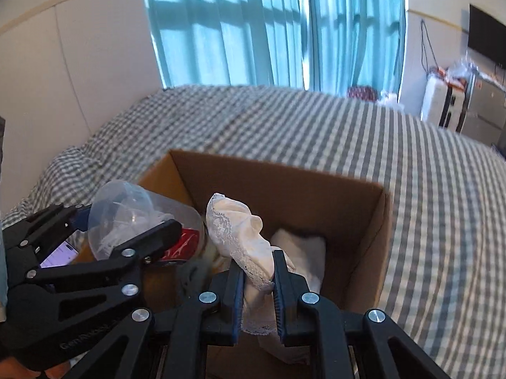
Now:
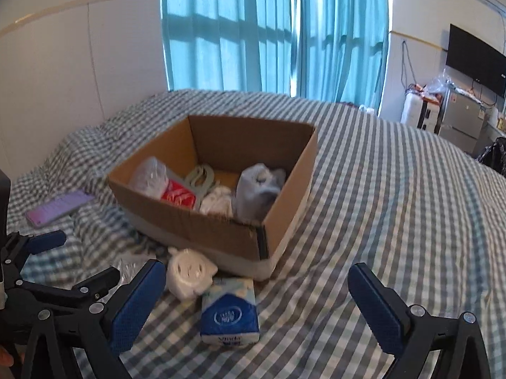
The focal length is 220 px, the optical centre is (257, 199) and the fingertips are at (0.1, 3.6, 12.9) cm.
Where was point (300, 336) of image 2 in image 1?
out of view
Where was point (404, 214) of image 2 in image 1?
[470, 295]
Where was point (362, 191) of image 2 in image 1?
[423, 258]
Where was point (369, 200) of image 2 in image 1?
[433, 275]
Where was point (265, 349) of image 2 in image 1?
out of view
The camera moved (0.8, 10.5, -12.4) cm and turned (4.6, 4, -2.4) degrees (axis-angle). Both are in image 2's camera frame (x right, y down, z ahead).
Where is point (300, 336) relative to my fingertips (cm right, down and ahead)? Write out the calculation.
In image 1: out of view, so can't triangulate
Estimated depth ≈ 18.0 cm
Right of the camera ≈ 4.2 cm
Down from the camera ≈ 13.3 cm
From the fingertips = (right, down, depth) - fingertips = (4.2, 13.3, 18.0) - (0.1, 3.6, 12.9) = (4.1, 9.7, 5.1) cm
Between the fingers? no
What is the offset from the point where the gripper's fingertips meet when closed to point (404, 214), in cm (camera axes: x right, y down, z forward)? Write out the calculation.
In image 1: (470, 295)
Lens distortion: too large to triangulate
Estimated depth ≈ 26.6 cm
Right of the camera ≈ 21.2 cm
Down from the camera ≈ 2.2 cm
From the fingertips = (right, down, depth) - fingertips = (21.2, 2.2, 26.6) - (0.1, 3.6, 12.9) = (21.1, -1.4, 13.7) cm
Between the fingers? no
